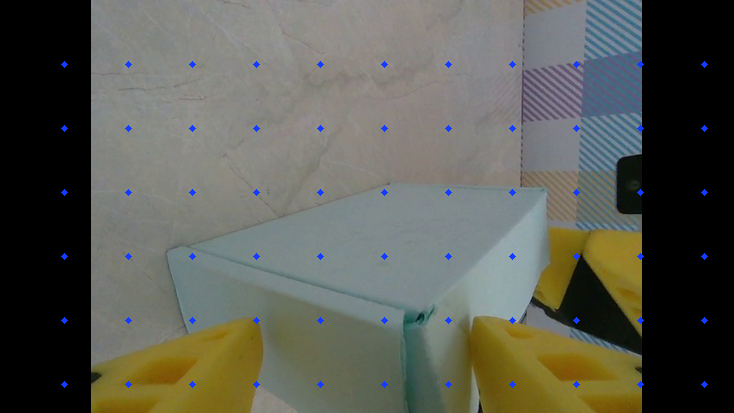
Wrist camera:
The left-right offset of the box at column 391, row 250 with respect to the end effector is 0.9 cm to the right.
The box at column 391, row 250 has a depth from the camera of 11.3 cm.
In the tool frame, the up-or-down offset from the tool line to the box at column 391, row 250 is 1.0 cm up.
